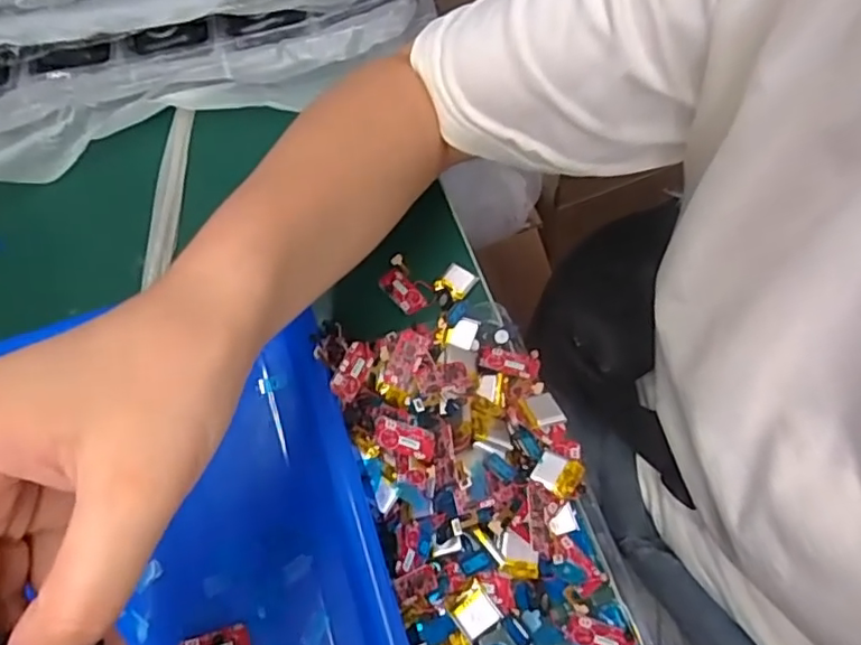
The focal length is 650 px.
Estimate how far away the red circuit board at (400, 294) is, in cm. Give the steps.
Edge pixels: (386, 272), (420, 310)
Actual span ≈ 2.9 cm
Apparent span = √((420 − 386)² + (310 − 272)²) = 51 px
Depth = focal length × actual span / apparent span = 650 × 2.9 / 51 = 37.0 cm
